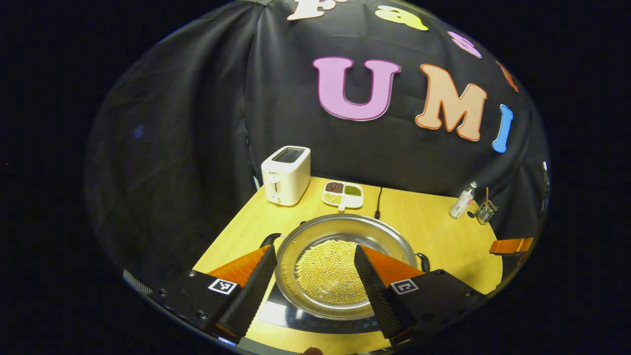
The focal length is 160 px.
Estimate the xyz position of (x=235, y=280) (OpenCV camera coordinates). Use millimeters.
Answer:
(-51, 72, 71)

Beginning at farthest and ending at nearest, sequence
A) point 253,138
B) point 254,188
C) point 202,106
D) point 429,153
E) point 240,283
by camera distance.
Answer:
point 254,188, point 253,138, point 429,153, point 202,106, point 240,283

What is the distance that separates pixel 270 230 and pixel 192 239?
38.3 centimetres

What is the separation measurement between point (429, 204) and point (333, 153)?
0.50 metres

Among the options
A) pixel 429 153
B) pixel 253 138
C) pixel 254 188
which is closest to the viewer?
pixel 429 153

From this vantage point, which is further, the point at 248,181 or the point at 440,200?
the point at 248,181

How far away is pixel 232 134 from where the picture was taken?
0.59m

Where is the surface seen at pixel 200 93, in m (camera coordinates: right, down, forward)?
(-0.402, -0.345, 0.350)

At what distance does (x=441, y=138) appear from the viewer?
437mm

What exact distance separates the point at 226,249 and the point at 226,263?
0.164 ft

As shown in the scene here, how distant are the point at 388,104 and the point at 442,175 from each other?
0.42m

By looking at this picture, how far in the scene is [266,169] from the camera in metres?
0.47

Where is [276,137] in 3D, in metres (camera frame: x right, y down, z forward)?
(-0.170, -0.214, 0.646)

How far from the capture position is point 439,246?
359 mm

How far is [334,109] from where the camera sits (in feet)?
1.69

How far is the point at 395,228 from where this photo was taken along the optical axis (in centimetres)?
45.2

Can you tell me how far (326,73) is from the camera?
43.5cm

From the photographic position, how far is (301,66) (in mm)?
437

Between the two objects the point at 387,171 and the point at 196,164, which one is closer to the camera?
the point at 196,164

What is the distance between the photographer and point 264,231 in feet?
1.40

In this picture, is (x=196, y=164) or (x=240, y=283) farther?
(x=196, y=164)

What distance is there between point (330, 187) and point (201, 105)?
62.2cm

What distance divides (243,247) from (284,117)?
552 mm
